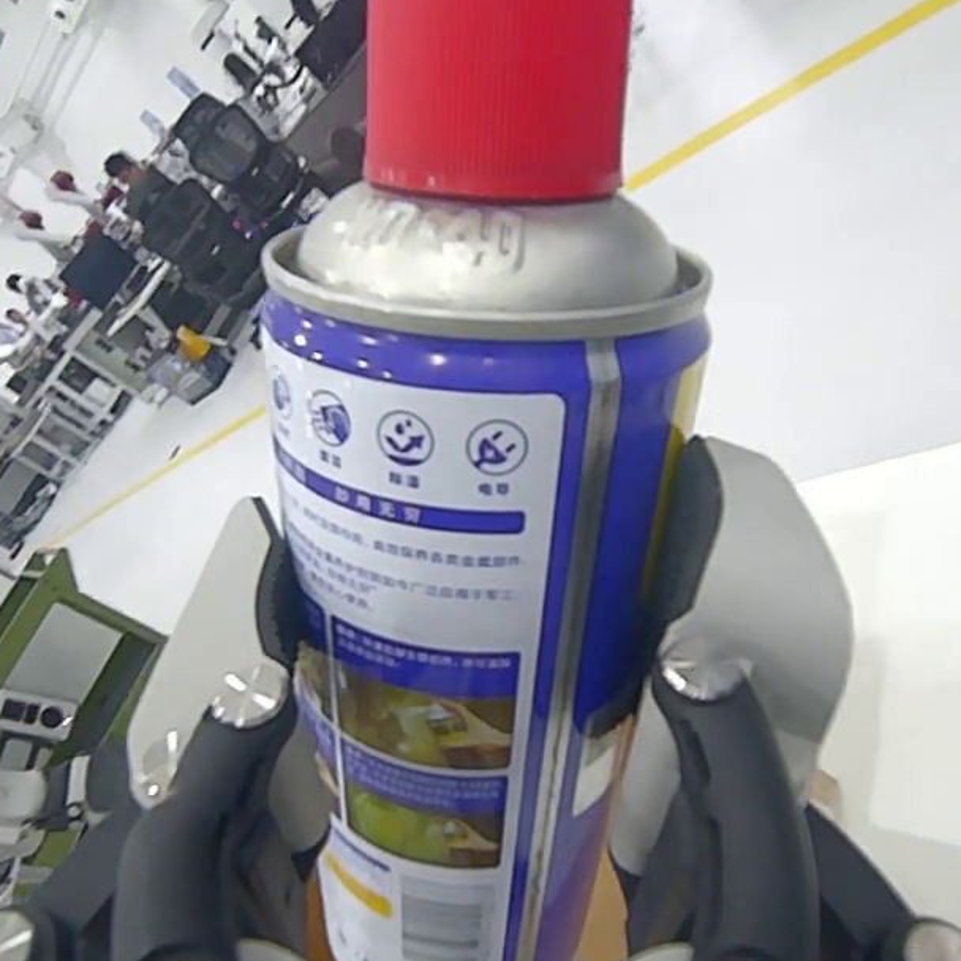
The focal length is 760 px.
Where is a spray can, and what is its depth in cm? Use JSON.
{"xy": [487, 342], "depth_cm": 8.6}
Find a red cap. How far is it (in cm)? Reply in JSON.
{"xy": [500, 29], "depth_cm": 8.3}
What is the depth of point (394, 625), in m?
0.10
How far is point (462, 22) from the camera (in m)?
0.08
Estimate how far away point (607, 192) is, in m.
0.10
